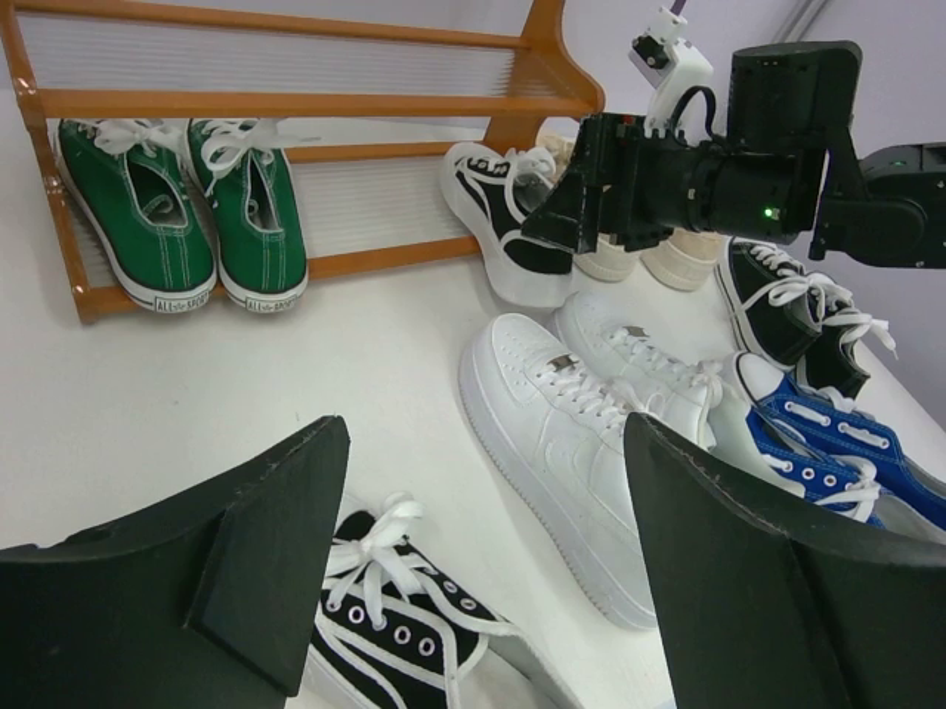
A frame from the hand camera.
sideways alignment to the green shoe at pixel <120, 169>: 271 millimetres left
fingertip advance needed to reach the green shoe at pixel <120, 169>: 294 millimetres
the plain white shoe at pixel <674, 390> ahead of fingertips along the gripper's pointing direction: 190 millimetres
